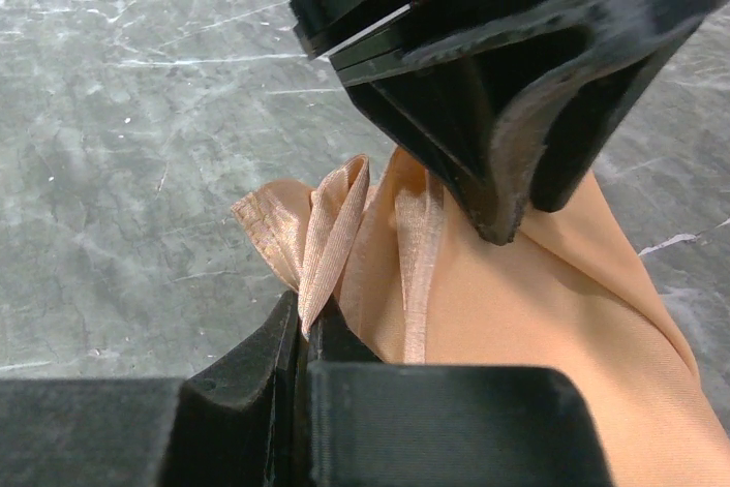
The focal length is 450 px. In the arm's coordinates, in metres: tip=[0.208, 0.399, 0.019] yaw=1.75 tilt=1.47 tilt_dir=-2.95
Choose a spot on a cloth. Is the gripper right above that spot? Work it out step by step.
Cloth: pixel (548, 302)
Going straight down, the gripper lands at: (312, 302)
Error right in the picture ≈ 0.081 m
Error up in the picture ≈ 0.003 m
Picture right, in the arm's axes = (cos(yaw), sin(yaw)) = (cos(1.75), sin(1.75)) = (-0.178, 0.984)
Picture up, in the arm's axes = (-sin(yaw), cos(yaw)) = (-0.984, -0.178)
Move = error right × picture right + error up × picture up = 0.081 × (-0.178, 0.984) + 0.003 × (-0.984, -0.178) = (-0.017, 0.079) m
New position = tip + move = (0.208, 0.399) + (-0.017, 0.079) = (0.191, 0.478) m
Length of the move = √((-0.017)² + 0.079²) = 0.081 m
Lined up (within 0.02 m)? 0.081 ≥ 0.02, so no
